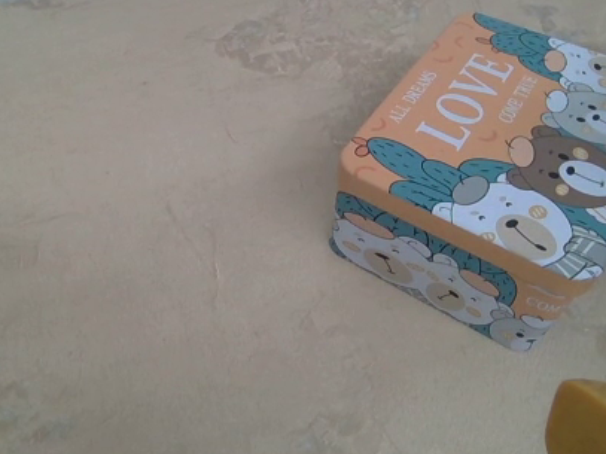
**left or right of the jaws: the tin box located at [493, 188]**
Right.

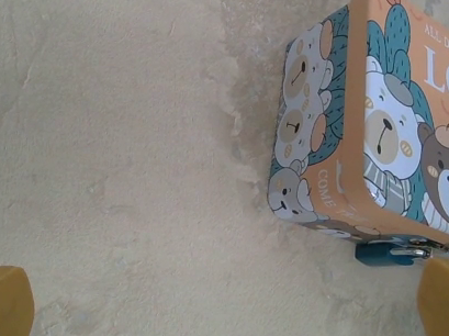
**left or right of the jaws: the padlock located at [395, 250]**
Right.

